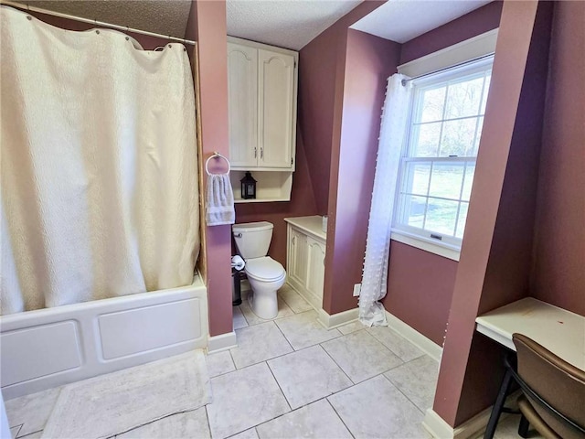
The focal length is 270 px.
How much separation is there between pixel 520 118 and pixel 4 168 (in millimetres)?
2469

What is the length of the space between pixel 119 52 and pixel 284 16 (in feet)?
3.60

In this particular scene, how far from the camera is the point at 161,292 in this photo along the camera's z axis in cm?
178

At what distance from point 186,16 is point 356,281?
2.36m

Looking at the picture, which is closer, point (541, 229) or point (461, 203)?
point (541, 229)

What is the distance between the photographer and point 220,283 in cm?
188

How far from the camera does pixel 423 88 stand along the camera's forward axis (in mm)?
1896

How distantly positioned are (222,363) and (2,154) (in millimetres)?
1755

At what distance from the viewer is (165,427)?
1368 millimetres

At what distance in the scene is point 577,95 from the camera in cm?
108

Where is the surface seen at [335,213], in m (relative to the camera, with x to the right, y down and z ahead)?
(0.34, -0.05, 2.05)

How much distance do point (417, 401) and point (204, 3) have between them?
8.64 feet

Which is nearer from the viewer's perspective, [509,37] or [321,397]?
[509,37]

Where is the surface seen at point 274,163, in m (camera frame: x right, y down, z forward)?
(-0.17, -0.54, 2.56)

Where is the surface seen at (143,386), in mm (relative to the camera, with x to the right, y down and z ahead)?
(-911, 1017, 1615)

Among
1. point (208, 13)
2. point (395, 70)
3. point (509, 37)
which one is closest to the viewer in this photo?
point (509, 37)

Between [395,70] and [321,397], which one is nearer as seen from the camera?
[321,397]

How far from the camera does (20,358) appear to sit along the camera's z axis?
1.48 m

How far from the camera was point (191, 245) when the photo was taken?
6.18 ft

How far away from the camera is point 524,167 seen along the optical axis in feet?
3.69

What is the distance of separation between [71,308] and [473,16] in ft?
9.59

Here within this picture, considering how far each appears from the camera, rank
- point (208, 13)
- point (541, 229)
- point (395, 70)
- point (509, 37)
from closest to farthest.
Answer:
point (509, 37), point (541, 229), point (208, 13), point (395, 70)

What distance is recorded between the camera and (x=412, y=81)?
1896 millimetres
